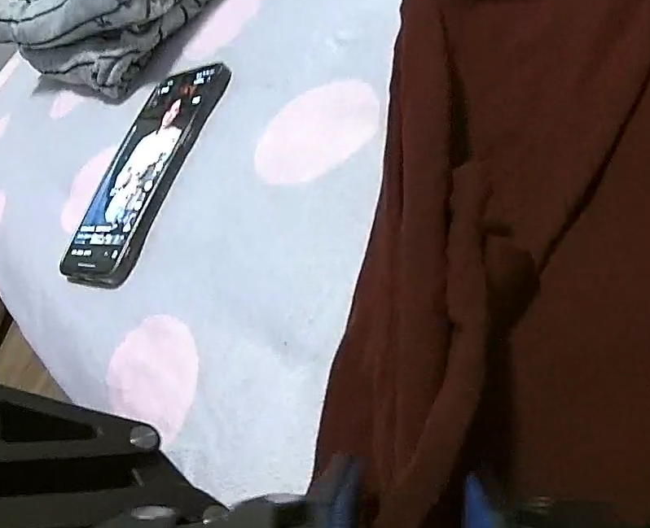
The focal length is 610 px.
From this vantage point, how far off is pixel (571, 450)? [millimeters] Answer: around 160mm
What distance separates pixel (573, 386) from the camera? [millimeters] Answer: around 169mm
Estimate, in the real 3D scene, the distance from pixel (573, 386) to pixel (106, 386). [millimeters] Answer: around 231mm
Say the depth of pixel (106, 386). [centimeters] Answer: around 30.0cm
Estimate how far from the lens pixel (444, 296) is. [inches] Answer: around 6.6in
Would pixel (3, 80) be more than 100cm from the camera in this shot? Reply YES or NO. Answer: NO
